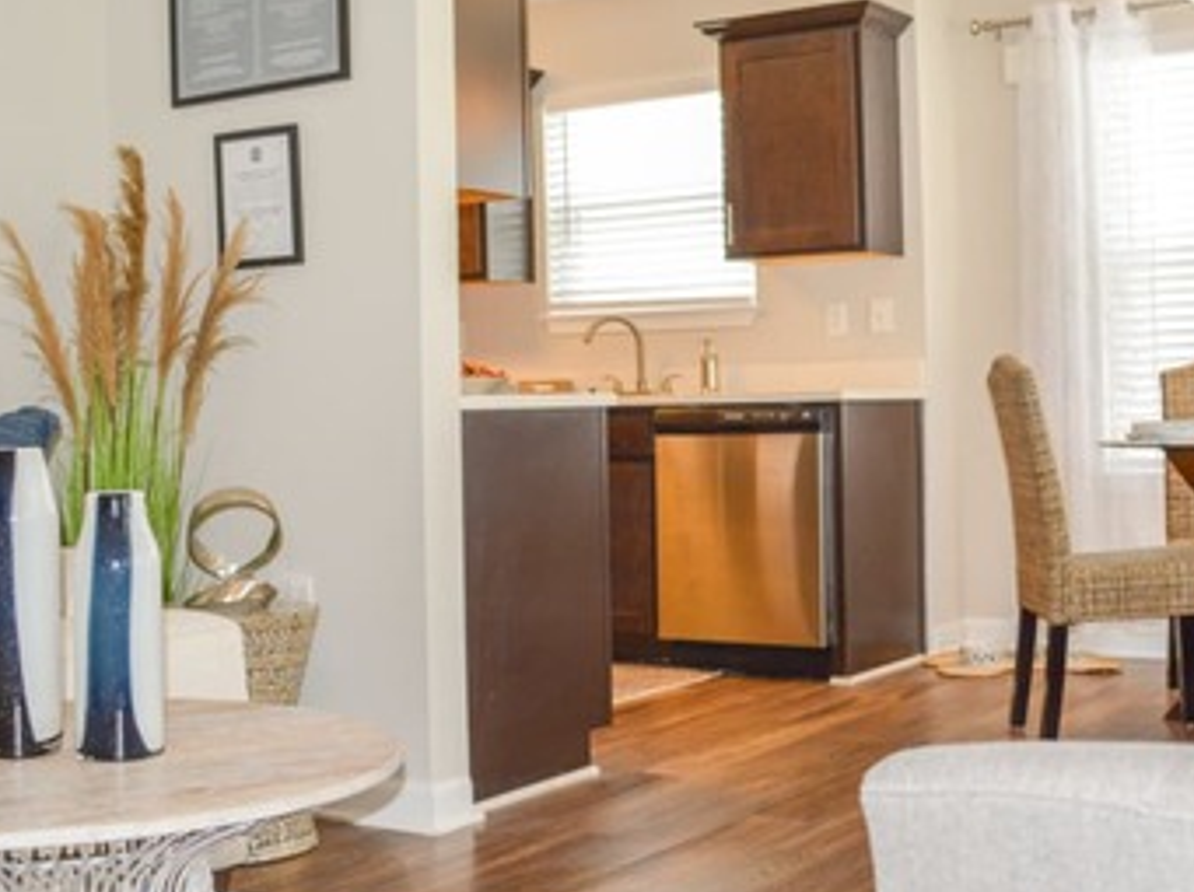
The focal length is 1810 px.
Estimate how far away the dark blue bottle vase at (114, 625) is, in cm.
198.0
